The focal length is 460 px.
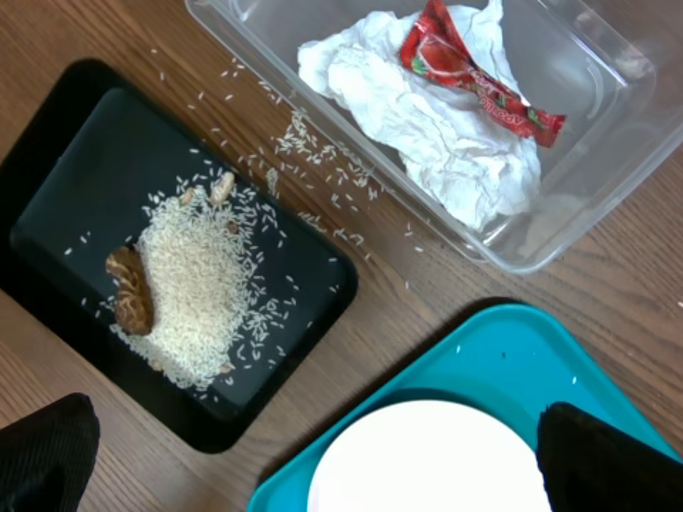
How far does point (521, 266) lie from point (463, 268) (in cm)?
7.3

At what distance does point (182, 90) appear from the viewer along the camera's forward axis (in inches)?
14.36

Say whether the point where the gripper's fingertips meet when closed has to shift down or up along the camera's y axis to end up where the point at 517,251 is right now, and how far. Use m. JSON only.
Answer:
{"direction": "up", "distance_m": 0.038}

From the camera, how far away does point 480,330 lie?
14.19 inches

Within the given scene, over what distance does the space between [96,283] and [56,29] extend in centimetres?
21.2

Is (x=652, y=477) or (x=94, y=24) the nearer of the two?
(x=652, y=477)

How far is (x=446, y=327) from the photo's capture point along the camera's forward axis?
36.5cm

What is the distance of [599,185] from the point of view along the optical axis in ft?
0.986

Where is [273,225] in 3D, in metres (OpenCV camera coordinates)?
(-0.054, -0.024, 0.365)

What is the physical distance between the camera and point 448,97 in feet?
1.057

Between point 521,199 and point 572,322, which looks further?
point 572,322

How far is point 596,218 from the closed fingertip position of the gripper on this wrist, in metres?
0.224

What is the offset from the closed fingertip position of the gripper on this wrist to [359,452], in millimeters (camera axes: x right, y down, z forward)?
(19, 122, 270)

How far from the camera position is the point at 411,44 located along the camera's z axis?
1.060 ft

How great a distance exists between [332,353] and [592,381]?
19.8 cm

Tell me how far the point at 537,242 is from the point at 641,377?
15.4 cm

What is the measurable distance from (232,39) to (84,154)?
0.152 meters

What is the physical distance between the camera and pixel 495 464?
359mm

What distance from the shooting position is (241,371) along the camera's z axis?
0.373 metres

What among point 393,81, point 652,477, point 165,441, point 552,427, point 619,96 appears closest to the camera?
point 652,477

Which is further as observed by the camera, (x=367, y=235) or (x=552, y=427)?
(x=367, y=235)

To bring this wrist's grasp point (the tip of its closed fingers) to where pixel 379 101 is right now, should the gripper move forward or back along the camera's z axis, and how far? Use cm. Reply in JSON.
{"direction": "forward", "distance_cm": 21.8}

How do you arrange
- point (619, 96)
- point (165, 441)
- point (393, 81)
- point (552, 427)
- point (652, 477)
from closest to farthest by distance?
1. point (652, 477)
2. point (552, 427)
3. point (393, 81)
4. point (619, 96)
5. point (165, 441)

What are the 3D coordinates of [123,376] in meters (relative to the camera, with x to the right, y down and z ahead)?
(-0.179, 0.099, 0.369)

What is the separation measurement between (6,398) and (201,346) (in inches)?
7.24

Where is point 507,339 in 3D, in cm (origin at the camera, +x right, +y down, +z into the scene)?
(12.7, 6.4, 36.0)

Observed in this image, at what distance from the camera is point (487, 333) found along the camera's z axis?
1.182 ft
